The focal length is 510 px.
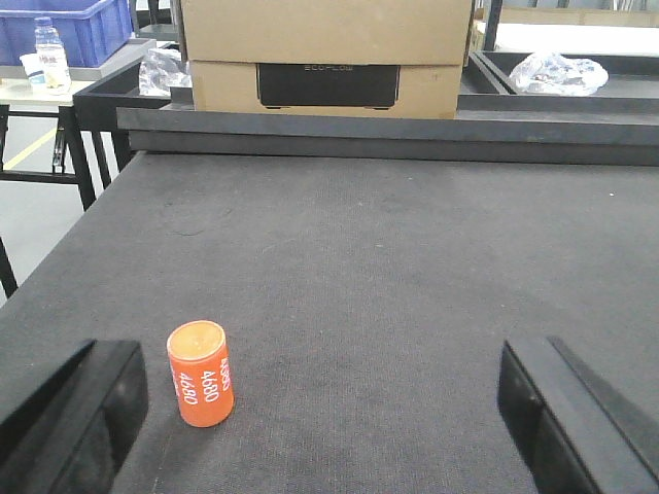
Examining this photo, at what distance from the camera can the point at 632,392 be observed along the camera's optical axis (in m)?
0.475

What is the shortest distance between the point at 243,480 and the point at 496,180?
2.081ft

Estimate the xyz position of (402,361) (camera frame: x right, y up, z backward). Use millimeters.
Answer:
(82, -135, -497)

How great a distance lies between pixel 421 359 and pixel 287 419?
0.147m

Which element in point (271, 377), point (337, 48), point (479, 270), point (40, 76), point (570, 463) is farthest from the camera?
point (40, 76)

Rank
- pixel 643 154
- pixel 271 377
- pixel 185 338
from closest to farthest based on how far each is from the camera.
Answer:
pixel 185 338
pixel 271 377
pixel 643 154

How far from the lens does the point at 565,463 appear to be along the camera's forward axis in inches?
3.06

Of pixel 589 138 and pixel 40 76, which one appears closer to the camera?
pixel 589 138

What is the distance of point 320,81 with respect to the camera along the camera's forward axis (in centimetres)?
86.6

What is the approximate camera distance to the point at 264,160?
2.948 feet

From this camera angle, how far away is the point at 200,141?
896mm

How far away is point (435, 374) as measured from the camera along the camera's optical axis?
1.590ft

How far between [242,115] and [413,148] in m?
0.302

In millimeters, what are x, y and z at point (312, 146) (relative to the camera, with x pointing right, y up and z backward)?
(-10, 135, -898)

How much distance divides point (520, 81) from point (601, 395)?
66.60 inches

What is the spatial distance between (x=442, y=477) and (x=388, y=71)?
2.129ft

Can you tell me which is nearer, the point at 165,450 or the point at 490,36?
the point at 165,450

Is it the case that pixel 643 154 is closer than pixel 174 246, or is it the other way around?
pixel 174 246

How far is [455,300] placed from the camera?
1.906ft

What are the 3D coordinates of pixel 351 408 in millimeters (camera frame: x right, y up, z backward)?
(29, -162, -447)

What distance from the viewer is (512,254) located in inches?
26.16

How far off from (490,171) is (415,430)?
1.837ft

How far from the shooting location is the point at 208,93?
34.24 inches
